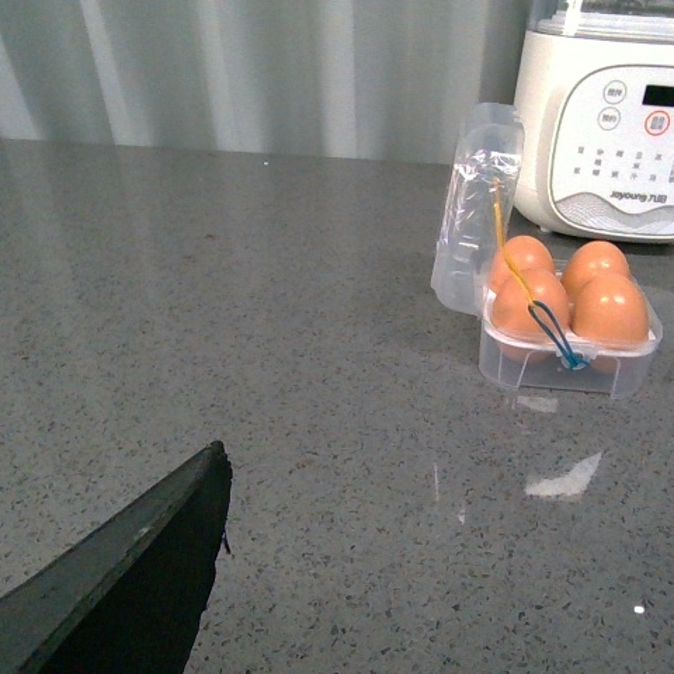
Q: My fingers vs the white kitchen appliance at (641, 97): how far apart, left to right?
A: 16.9 cm right
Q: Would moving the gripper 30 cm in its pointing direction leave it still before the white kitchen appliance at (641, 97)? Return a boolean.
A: true
